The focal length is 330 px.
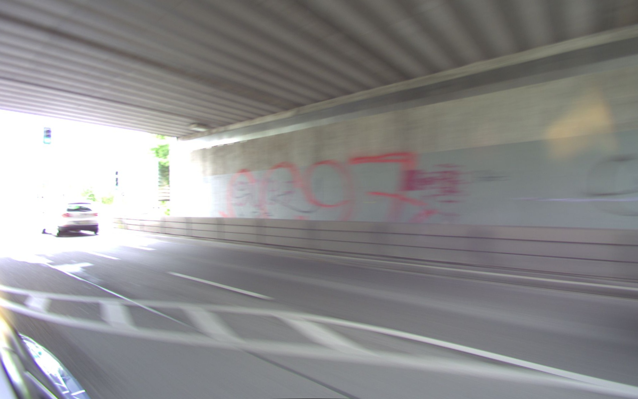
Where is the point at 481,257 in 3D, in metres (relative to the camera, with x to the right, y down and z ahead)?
(3.14, 1.07, 6.22)

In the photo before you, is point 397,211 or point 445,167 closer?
point 445,167

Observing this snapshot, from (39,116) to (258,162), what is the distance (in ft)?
29.7

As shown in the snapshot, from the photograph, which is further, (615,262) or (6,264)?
(6,264)

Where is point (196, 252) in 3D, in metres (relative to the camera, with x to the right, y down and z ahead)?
(-3.60, 1.60, 10.11)

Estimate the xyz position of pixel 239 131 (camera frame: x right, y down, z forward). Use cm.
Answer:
(-337, -292, 1491)

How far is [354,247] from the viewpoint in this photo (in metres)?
7.98

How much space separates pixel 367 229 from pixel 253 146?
26.1 feet

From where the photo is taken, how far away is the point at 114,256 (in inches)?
376

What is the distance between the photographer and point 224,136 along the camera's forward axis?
51.3 ft

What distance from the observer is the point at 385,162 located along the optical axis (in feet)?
33.2

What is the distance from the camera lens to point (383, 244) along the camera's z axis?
24.6ft

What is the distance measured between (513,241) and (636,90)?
412 centimetres

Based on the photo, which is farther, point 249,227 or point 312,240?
point 249,227

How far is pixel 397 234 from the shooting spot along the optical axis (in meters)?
7.34

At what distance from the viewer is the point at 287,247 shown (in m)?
9.53

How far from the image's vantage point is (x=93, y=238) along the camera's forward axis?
596 inches

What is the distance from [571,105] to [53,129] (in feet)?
81.0

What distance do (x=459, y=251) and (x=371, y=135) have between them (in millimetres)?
5002

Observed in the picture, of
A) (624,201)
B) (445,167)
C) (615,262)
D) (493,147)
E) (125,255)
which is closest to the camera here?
(615,262)

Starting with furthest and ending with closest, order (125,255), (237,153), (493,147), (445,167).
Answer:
1. (237,153)
2. (125,255)
3. (445,167)
4. (493,147)

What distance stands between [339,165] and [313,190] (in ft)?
4.64

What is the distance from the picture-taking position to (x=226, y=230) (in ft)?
37.1
